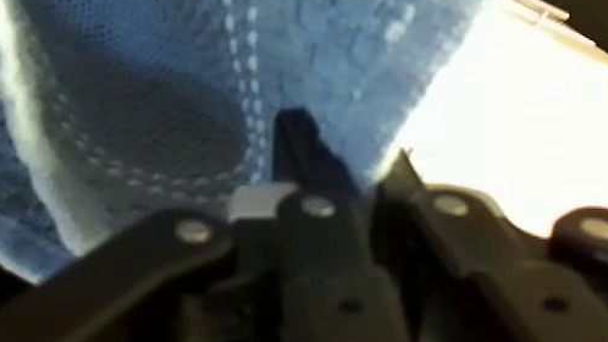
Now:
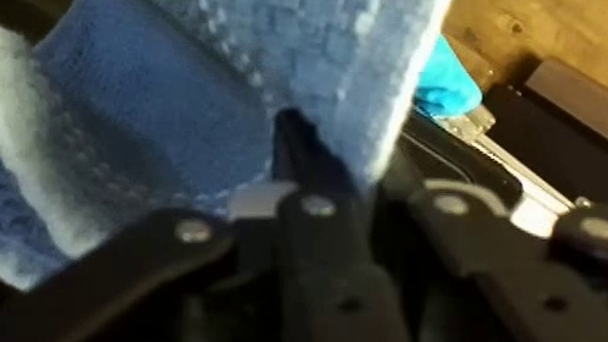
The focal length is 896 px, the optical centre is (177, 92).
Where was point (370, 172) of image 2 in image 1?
on the gripper
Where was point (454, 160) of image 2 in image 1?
out of view
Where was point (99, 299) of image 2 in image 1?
on the gripper
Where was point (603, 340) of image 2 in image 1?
on the gripper
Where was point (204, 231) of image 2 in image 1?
on the gripper
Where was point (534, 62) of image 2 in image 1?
out of view
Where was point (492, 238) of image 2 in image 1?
on the gripper
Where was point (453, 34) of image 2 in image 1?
out of view
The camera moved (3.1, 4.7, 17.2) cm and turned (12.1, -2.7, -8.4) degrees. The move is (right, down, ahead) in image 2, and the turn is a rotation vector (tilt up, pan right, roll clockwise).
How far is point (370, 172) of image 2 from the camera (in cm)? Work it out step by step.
Match in image 1: it moves with the camera, so can't triangulate
Depth ≈ 14.4 cm
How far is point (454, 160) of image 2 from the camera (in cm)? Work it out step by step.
Match in image 1: out of view, so can't triangulate
Depth ≈ 65.7 cm
